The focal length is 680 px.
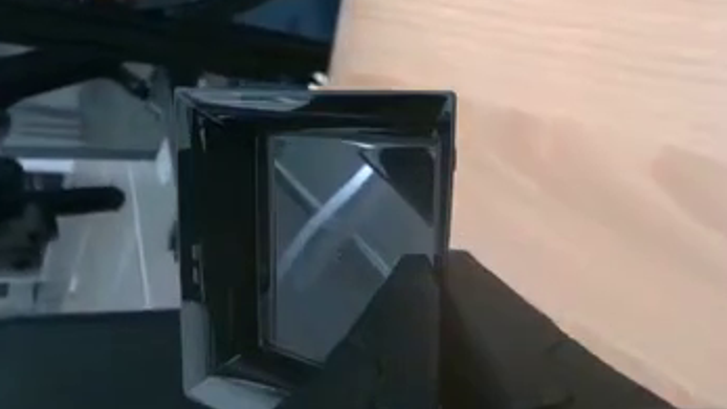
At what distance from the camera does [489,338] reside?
76 millimetres

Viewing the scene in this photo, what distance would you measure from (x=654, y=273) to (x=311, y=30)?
346 millimetres

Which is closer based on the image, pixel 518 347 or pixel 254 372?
pixel 518 347

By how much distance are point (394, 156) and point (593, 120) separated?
0.172 m

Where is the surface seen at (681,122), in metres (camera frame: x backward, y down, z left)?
(-0.239, -0.029, -0.114)

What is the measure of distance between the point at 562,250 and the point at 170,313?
2224 millimetres

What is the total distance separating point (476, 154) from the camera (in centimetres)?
33.2

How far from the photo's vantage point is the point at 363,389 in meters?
0.064

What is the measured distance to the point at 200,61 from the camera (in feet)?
1.639

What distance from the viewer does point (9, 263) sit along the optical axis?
0.628m

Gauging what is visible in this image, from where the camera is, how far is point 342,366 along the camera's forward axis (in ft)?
0.225

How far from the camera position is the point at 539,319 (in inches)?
3.15

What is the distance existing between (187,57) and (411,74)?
0.649ft

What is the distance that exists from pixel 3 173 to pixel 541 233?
0.486 meters

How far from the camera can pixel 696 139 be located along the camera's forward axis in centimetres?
23.5

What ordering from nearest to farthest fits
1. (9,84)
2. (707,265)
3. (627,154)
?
(707,265), (627,154), (9,84)

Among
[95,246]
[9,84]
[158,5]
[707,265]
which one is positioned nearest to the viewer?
[707,265]

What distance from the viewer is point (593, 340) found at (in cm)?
27.3

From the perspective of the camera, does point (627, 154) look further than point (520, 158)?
No

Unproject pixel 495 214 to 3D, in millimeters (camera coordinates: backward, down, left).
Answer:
(-321, 5, -62)

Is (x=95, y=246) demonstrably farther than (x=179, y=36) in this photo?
Yes

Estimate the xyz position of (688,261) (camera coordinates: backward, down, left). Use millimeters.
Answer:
(-238, 20, -114)

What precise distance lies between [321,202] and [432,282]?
0.050m
